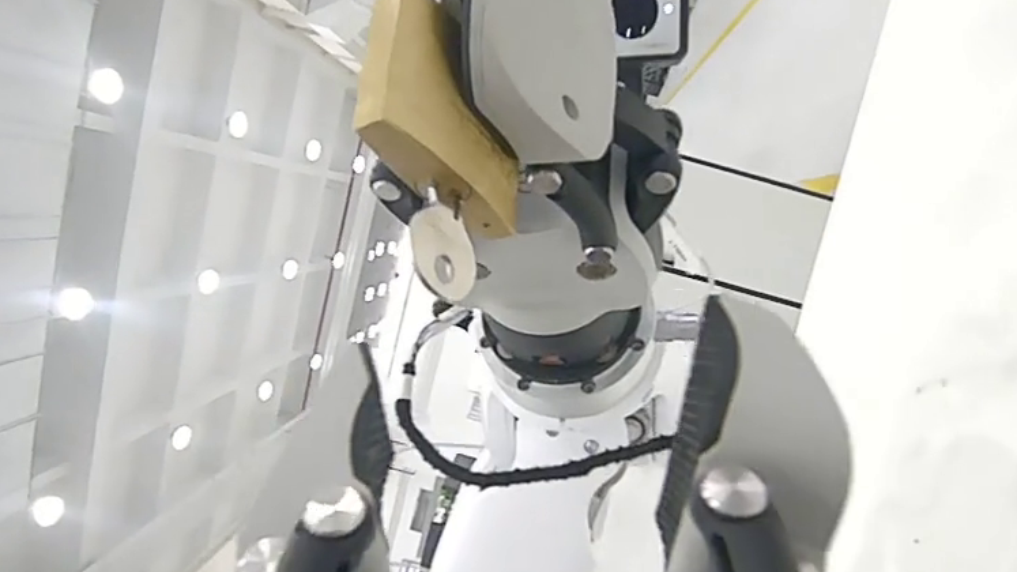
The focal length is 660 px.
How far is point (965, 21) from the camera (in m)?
0.41
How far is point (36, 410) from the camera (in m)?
3.68
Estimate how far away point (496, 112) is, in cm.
12.2
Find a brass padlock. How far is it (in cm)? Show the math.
Position in the image: (426, 100)
Edges: (371, 22), (480, 229)
Apparent size = sqrt((480 - 371)^2 + (229 - 22)^2) = 234 px
Real size: about 4.4 cm
Depth = focal length * real size / apparent size = 660 * 4.4 / 234 = 12.4 cm
